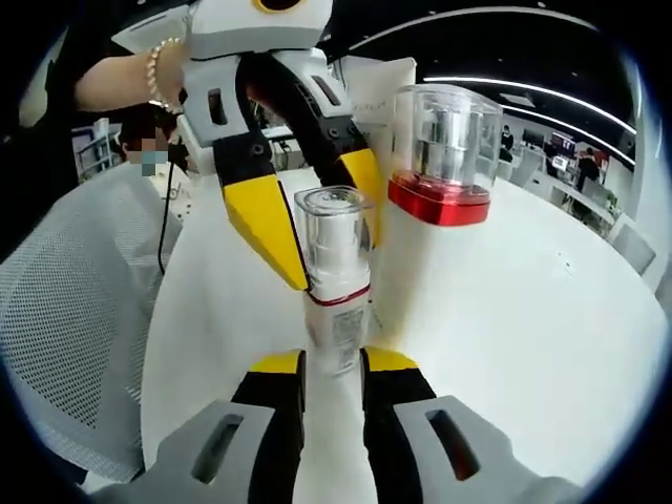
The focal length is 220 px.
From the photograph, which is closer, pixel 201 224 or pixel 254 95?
pixel 254 95

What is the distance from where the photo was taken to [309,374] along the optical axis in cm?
14.1

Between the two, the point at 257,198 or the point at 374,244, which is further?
the point at 374,244

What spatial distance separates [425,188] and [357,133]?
5.1cm

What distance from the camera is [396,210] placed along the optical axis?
85mm

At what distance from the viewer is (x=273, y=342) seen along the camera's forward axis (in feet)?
0.538

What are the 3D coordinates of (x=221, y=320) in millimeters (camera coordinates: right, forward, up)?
(-103, 180, -62)

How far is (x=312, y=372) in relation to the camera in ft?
0.468

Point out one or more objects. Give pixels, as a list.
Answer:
- clear-capped bottle (334, 275)

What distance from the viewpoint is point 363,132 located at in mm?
111

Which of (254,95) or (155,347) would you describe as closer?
(254,95)

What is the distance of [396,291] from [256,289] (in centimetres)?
16.4

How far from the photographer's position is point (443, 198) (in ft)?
0.215

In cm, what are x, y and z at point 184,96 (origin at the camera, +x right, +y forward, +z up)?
(-7.1, 6.8, 7.5)

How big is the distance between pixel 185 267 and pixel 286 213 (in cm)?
24.8

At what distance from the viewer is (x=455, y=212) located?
6.6 centimetres

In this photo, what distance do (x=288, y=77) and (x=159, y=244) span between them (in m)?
0.340

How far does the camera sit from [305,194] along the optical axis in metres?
0.087
